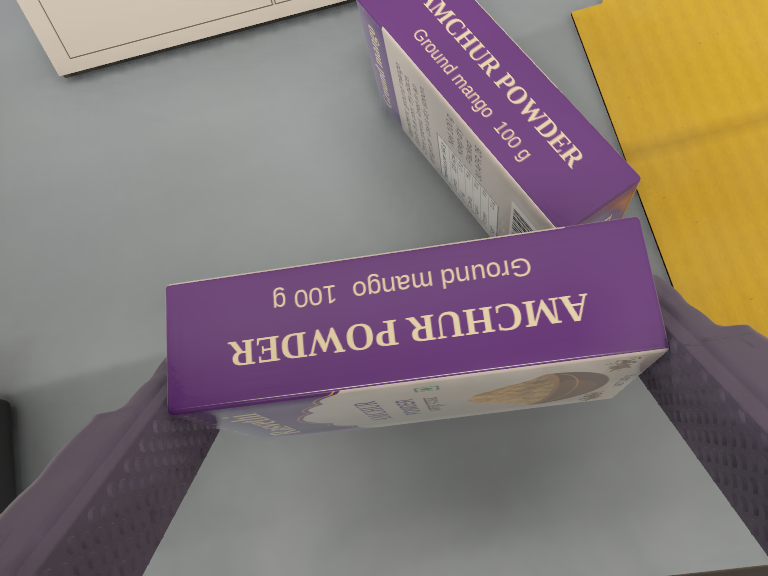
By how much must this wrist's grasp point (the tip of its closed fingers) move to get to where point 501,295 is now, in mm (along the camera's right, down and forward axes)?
(17, -15, -43)

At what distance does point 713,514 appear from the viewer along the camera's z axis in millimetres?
262

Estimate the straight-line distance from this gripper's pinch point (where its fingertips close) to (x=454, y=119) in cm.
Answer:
8.3

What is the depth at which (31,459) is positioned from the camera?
301 mm

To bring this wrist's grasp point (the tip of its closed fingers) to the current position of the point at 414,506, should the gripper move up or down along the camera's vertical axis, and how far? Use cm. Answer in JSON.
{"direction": "down", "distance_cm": 6.6}

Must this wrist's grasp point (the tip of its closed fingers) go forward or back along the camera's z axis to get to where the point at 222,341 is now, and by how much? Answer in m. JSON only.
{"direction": "back", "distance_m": 0.037}

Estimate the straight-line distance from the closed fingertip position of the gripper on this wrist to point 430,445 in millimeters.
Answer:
87

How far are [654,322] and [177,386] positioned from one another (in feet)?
0.356

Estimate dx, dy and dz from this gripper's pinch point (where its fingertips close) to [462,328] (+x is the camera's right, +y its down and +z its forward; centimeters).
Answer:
(0.8, -0.7, -4.4)

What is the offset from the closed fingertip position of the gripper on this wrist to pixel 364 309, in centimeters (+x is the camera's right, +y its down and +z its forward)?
(-1.4, -1.2, -3.9)

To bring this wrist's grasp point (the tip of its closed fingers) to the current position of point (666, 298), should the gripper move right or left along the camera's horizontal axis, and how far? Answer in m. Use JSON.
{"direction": "right", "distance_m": 0.059}

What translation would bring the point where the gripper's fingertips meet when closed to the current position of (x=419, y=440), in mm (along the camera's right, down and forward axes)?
(5, 43, 76)

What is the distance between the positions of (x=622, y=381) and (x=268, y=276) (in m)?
0.097

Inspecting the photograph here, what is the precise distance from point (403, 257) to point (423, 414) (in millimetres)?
62

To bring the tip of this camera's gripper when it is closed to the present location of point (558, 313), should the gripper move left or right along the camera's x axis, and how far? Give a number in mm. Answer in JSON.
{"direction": "right", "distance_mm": 30}

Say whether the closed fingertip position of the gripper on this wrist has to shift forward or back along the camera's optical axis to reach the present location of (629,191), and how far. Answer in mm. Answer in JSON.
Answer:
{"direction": "forward", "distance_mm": 22}

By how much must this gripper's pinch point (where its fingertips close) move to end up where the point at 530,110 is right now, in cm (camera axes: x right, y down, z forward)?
(3.8, -7.4, 2.9)

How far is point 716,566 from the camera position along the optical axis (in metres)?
0.257

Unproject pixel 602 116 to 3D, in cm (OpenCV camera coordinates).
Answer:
(9.4, -7.4, 31.3)

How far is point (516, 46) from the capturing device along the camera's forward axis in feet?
0.801
